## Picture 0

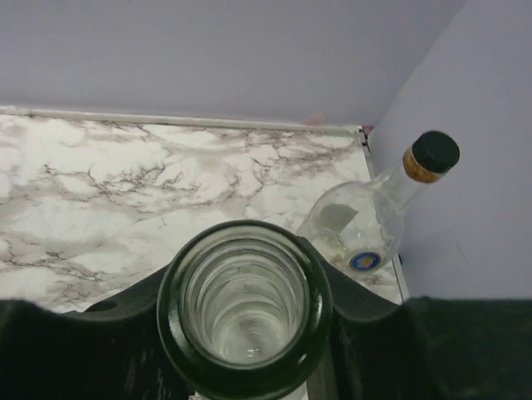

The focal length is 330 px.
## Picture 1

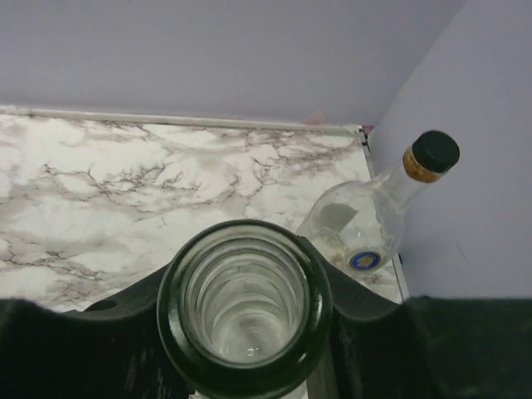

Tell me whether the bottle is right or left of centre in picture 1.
right
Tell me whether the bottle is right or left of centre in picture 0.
right
